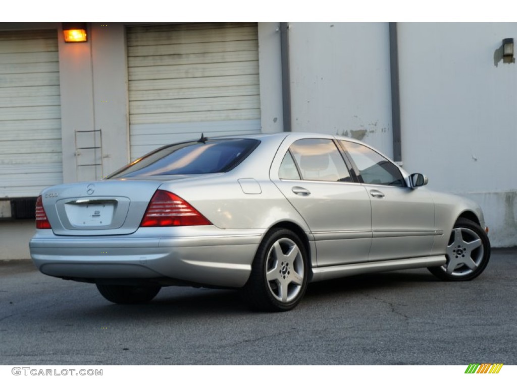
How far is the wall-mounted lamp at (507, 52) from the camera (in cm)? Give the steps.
Edges: (507, 38), (508, 63)
Physical size ≈ 37.8 cm
Size in the image = √((508 − 507)² + (63 − 38)²) = 25 px
Focal length ≈ 830 px
Distance = focal length × physical size ÷ size in the image = 830 × 37.8 ÷ 25 = 1255.0 cm
